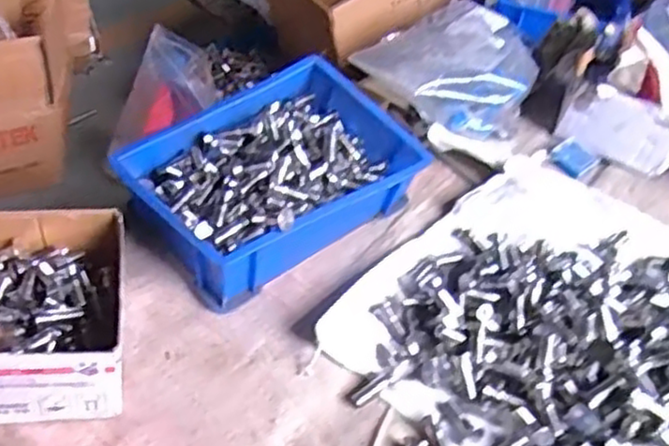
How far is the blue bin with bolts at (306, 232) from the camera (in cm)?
68.8
